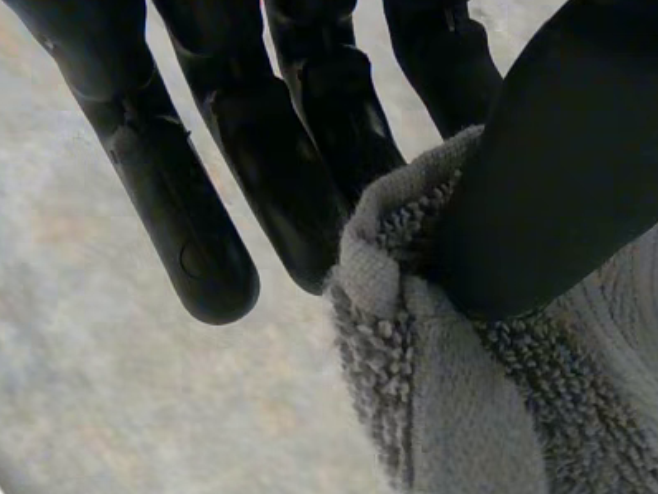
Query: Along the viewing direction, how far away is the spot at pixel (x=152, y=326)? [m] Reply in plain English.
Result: The spot at pixel (x=152, y=326) lies at roughly 0.661 metres from the camera.
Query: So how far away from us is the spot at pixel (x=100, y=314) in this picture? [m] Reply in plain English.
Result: Looking through the camera, the spot at pixel (x=100, y=314) is about 0.656 metres away.
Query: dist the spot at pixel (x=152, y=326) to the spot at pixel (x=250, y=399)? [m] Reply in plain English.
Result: The Euclidean distance from the spot at pixel (x=152, y=326) to the spot at pixel (x=250, y=399) measures 0.122 metres.
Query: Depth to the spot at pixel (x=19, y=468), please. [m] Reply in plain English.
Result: The spot at pixel (x=19, y=468) sits 0.655 metres from the camera.
